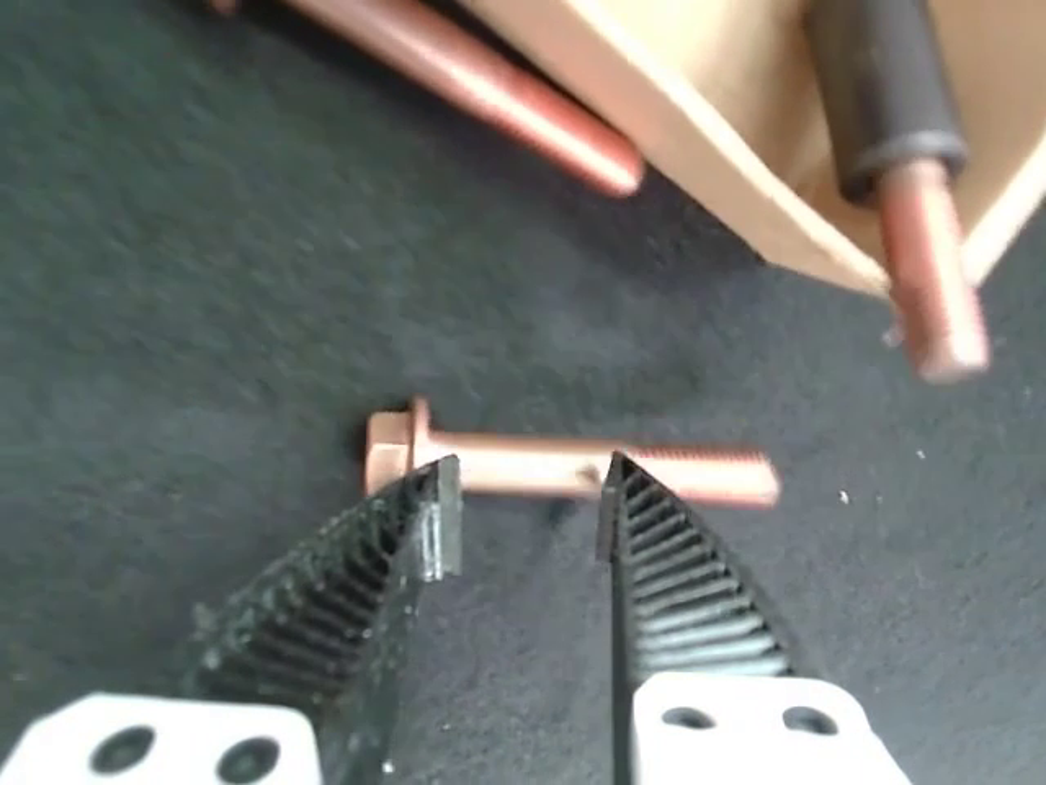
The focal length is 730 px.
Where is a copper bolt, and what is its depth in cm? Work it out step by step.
Location: (572, 468)
Edges: (367, 444), (769, 459)
Size in the image = √((769 - 367)² + (459 - 444)²) = 402 px
True size ≈ 7.9 cm
Depth = focal length × true size / size in the image = 730 × 7.9 / 402 = 14.3 cm
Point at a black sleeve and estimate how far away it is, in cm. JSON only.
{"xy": [883, 74], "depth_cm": 12.0}
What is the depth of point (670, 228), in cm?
13.5
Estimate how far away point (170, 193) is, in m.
0.116
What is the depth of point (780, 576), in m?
0.157
